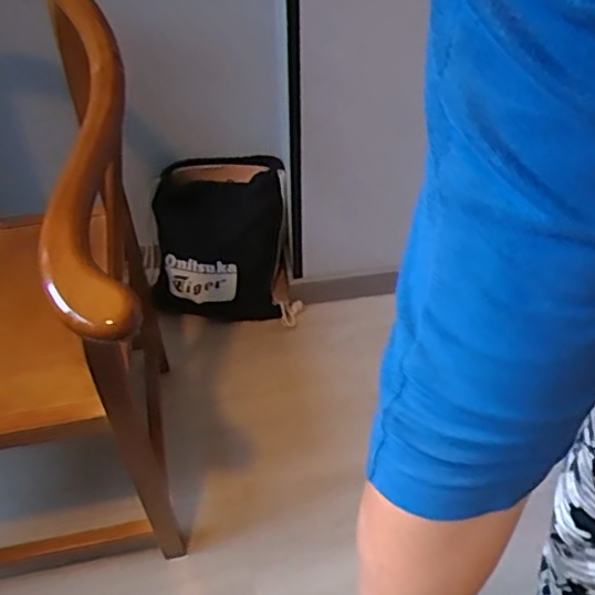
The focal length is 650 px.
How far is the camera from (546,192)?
18.9 centimetres

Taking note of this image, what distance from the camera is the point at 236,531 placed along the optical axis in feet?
3.09

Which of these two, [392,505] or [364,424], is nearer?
[392,505]

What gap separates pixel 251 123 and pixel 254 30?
0.23 m

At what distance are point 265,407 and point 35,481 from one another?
0.36m

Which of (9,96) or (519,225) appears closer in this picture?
(519,225)

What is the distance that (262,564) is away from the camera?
2.991 ft

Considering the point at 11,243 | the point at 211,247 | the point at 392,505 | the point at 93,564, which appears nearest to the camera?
the point at 392,505

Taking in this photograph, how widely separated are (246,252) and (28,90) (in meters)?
0.43

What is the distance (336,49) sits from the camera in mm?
891

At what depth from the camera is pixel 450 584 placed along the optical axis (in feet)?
1.08

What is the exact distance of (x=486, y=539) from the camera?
31.6 cm

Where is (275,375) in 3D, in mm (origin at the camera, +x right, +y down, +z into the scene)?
(-36, 131, 1089)

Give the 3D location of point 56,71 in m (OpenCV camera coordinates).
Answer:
(-0.329, -0.309, 0.883)

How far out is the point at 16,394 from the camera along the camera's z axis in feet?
2.27

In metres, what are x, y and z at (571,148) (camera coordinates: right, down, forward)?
(0.076, -0.041, 0.179)

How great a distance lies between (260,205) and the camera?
1.11m

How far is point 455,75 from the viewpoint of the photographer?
0.20m

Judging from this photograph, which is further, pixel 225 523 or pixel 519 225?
pixel 225 523

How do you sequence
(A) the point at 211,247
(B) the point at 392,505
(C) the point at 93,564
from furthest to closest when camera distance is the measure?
(A) the point at 211,247, (C) the point at 93,564, (B) the point at 392,505

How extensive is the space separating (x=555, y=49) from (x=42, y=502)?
96.3 centimetres

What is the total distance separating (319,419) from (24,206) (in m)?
0.69

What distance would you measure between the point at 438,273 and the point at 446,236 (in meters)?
0.02
